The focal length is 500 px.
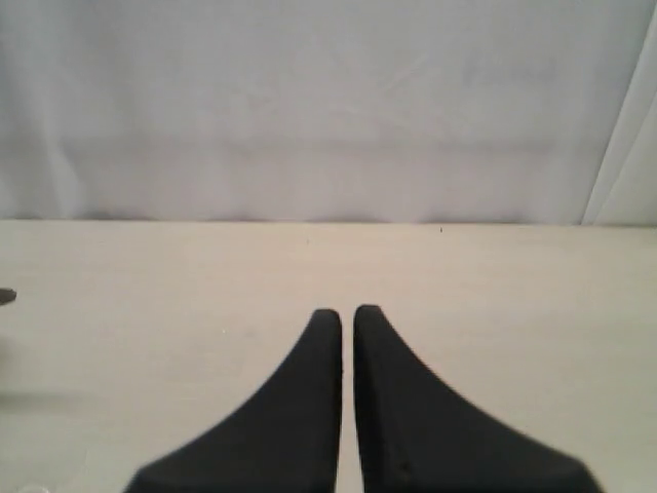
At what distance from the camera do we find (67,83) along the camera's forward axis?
657 mm

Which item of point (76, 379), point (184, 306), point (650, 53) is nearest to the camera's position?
point (76, 379)

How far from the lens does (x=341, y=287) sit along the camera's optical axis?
1.852 ft

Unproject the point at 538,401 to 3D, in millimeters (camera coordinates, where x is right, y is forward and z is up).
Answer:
(169, 409, -140)

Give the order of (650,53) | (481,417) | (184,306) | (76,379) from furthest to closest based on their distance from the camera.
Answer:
(650,53), (184,306), (76,379), (481,417)

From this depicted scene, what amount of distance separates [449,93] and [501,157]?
0.116 meters

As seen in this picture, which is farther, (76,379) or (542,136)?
(542,136)

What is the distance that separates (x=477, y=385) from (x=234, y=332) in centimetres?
22.5

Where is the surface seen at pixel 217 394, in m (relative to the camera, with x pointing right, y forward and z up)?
(-0.089, 0.409, -0.136)

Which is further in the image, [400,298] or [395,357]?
[400,298]

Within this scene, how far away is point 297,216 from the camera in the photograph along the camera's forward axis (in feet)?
2.396

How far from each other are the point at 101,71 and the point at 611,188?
69.4 cm

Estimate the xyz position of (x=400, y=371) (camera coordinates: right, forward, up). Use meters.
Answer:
(0.012, 0.085, -0.024)

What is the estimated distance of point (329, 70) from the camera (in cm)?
64.1

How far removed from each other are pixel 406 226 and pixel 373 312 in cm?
61.4

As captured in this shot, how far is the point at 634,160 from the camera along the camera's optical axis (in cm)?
68.1

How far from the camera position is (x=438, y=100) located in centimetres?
65.5

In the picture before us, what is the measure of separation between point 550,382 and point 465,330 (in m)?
0.089

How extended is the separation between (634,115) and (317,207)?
429 millimetres

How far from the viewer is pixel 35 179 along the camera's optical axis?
0.711m

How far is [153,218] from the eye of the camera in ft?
2.409

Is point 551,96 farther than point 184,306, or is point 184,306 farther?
point 551,96

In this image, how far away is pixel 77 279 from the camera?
576 millimetres
